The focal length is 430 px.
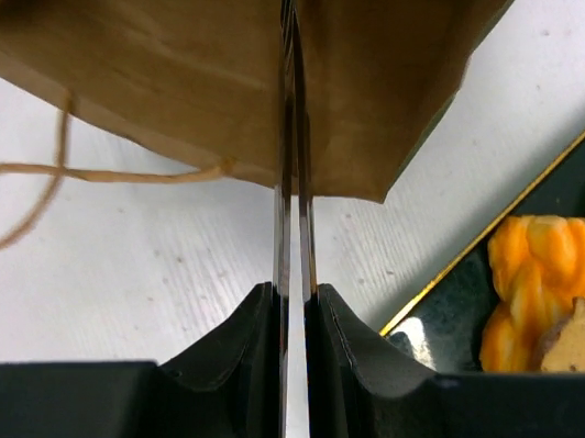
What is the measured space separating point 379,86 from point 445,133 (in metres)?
0.084

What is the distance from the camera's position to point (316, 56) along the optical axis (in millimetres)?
214

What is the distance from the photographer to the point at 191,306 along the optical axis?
27.7 centimetres

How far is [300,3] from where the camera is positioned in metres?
0.216

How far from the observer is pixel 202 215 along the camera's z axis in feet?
0.912

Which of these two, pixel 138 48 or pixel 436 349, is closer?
pixel 138 48

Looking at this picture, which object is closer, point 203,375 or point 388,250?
point 203,375

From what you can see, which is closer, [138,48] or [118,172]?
[138,48]

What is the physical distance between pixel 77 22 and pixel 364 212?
0.596 ft

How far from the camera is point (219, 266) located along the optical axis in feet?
0.907

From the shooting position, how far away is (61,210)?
0.929 feet

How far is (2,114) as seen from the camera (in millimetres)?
287

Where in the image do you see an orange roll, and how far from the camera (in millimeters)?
(542, 284), 242 millimeters

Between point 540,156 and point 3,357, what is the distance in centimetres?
37.0

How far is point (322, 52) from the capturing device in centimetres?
21.3

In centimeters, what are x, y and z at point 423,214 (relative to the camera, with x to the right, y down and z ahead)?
(8.2, -0.3, 27.0)

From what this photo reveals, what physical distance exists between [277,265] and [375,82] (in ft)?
0.415

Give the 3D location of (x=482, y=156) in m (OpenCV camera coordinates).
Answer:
(0.119, -0.039, 0.269)
